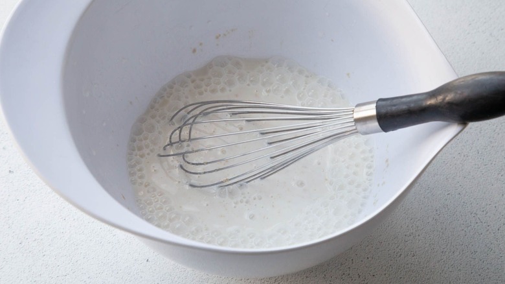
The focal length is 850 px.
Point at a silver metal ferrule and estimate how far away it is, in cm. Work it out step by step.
Pixel: (366, 118)
Edge pixels: (362, 102), (370, 133)
Size in the image = √((370 - 362)² + (133 - 102)²) = 32 px
Real size ≈ 2.2 cm
Distance from the camera = focal length · real size / size in the image = 850 · 2.2 / 32 = 58.4 cm
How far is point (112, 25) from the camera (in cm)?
64.8
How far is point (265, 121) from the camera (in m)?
0.709
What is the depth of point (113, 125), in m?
0.662
